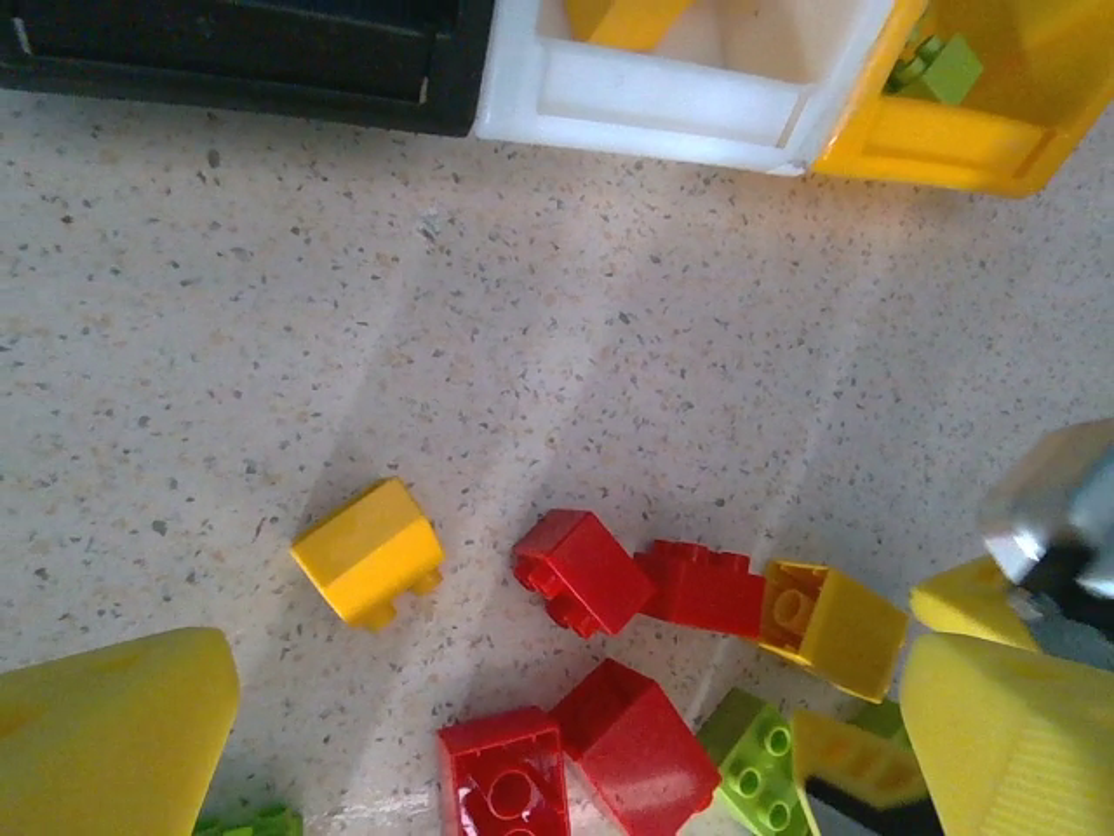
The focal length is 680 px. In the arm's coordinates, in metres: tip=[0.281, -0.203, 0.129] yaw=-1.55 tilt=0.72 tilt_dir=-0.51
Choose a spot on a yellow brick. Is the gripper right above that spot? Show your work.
Yellow brick: pixel (369, 551)
Going straight down, the gripper lands at: (419, 586)
Offset right in the image ≈ -0.016 m
Offset up in the image ≈ 0.010 m
Image right, in the arm's axes = (cos(yaw), sin(yaw)) = (cos(-1.55), sin(-1.55)) = (0.021, -1.000)
Image up, in the arm's axes = (-sin(yaw), cos(yaw)) = (1.000, 0.021)
Move = offset right × image right + offset up × image up = -0.016 × (0.021, -1.000) + 0.010 × (1.000, 0.021) = (0.010, 0.016) m
Goal = tip + move = (0.281, -0.203) + (0.010, 0.016) = (0.291, -0.187) m
Length of the move = √(0.010² + 0.016²) = 0.019 m
Lined up (within 0.02 m)? 0.019 < 0.02, so yes
